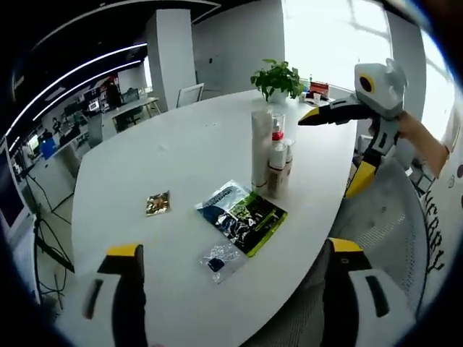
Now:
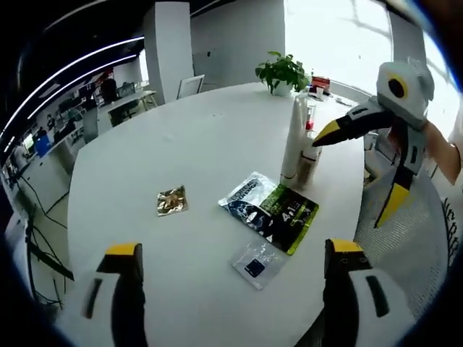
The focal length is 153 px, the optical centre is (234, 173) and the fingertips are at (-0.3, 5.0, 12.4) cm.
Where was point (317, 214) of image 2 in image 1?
[285, 221]
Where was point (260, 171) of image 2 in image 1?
[236, 179]
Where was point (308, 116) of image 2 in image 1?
[276, 127]
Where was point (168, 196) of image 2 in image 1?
[156, 199]
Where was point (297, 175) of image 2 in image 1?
[267, 184]
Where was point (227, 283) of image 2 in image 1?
[192, 275]
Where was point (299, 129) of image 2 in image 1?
[264, 140]
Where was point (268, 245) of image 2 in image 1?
[232, 246]
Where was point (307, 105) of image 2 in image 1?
[272, 117]
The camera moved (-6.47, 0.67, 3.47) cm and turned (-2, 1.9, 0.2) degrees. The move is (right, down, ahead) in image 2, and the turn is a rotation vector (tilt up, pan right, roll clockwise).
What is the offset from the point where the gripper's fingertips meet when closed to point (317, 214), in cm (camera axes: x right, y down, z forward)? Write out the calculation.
Match in image 1: (285, 221)
Lens distortion: too large to triangulate
Depth ≈ 24.8 cm
Right of the camera ≈ 15.5 cm
Down from the camera ≈ 7.7 cm
Offset = (right, down, depth) - fingertips = (15.5, 7.7, 24.8) - (-0.3, 5.0, 12.4) = (15.8, 2.7, 12.4) cm
Would the fingertips close on that exact spot? no
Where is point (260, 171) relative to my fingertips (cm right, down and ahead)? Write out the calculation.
Match in image 1: (236, 179)
Lens distortion: small
Corrected for the turn = (236, 179) rotated by (2, -1.9, -0.2) degrees = (231, 174)
Parallax in x = 231 - 260 = -29 px
Pixels from centre = 231 - 234 = -3 px
Depth = (focal length * move right - pixels from centre * move ahead) / parallax = (153 * (-6.47) - (-3) * 3.47) / (-29) = (-989.91 - (-10.41)) / (-29) = -979.5 / (-29) = 33.8 cm
Right of the camera = (x - centre x) * depth / focal length = (260 - 234) * 33.8 / 153 = 5.7 cm
Down from the camera = (y - centre y) * depth / focal length = (171 - 173) * 33.8 / 153 = -0.4 cm
Offset = (right, down, depth) - fingertips = (5.7, -0.4, 33.8) - (-0.3, 5.0, 12.4) = (6.0, -5.4, 21.4) cm
Would the fingertips close on that exact spot? no
